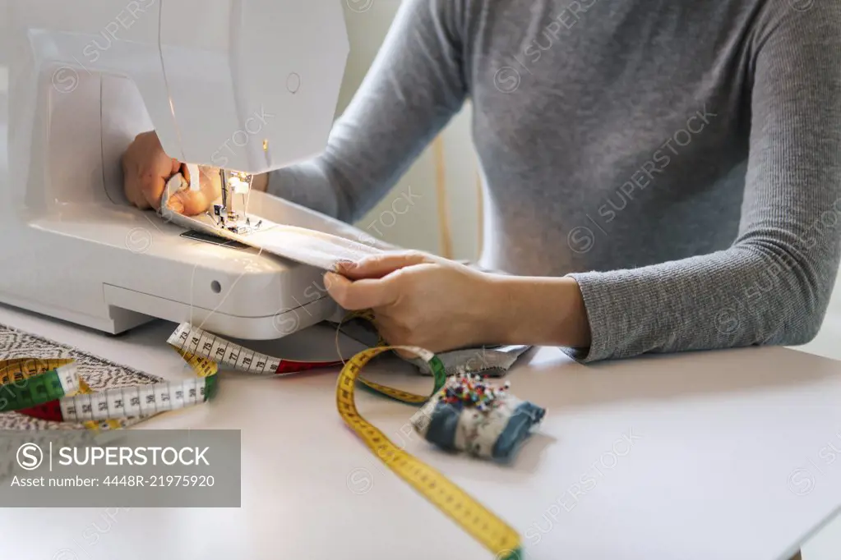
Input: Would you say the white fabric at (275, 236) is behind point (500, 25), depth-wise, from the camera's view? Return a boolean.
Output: false
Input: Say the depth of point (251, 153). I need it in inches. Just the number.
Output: 38.9
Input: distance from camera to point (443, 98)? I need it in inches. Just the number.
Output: 56.7
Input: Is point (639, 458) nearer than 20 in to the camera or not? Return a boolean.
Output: false
